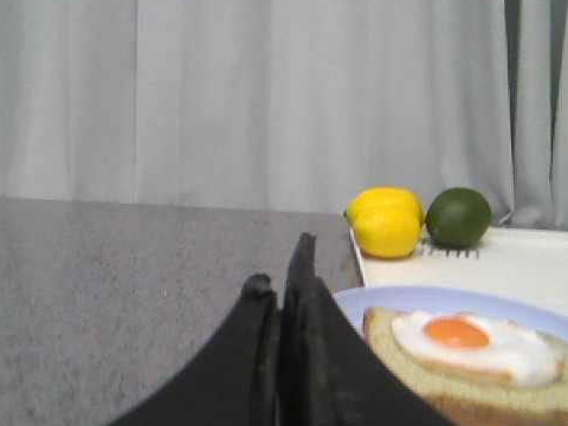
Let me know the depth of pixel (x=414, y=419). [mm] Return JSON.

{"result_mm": 71}

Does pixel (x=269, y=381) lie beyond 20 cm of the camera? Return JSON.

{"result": false}

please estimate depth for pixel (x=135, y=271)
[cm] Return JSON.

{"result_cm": 55.7}

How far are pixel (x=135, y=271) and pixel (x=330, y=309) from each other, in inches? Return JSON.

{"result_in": 18.8}

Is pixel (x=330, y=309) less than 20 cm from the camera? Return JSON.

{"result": true}

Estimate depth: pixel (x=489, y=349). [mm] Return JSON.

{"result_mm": 352}

